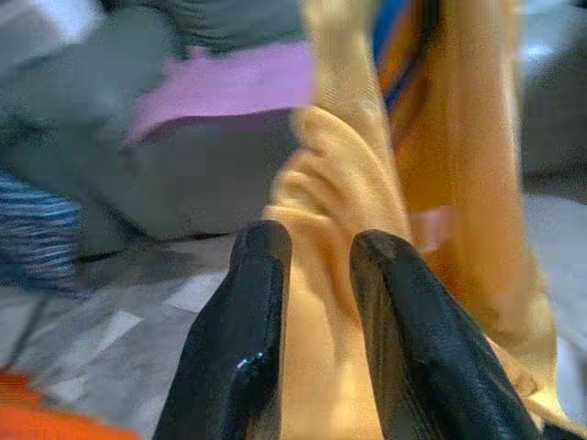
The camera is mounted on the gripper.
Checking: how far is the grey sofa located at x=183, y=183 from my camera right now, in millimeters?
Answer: 853 mm
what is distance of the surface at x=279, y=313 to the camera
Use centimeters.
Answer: 6.3 cm
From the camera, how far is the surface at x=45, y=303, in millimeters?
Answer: 1074 mm
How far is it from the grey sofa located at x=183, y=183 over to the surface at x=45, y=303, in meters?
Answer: 0.620 m
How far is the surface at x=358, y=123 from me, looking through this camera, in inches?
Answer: 5.0 in
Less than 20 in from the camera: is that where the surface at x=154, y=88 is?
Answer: no
